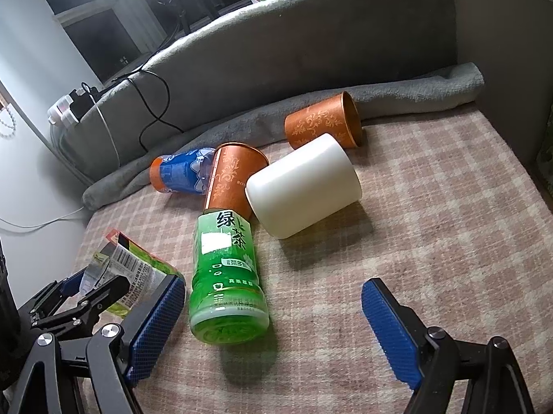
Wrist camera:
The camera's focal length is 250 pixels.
> Would a person carrying the green bottle over to the orange paper cup seen at (334,115) have to move it toward the right or the left side of the photo?
right
> If the robot picked up the green bottle, which horizontal direction would it need to carry it to reach the white cup seen at (314,182)?
right
> Does the white cup seen at (314,182) come in narrower than 5cm? Return a boolean.
False
> does moving the orange paper cup seen at (334,115) to the green bottle mean bringing it closer to the camera or farther from the camera?
closer
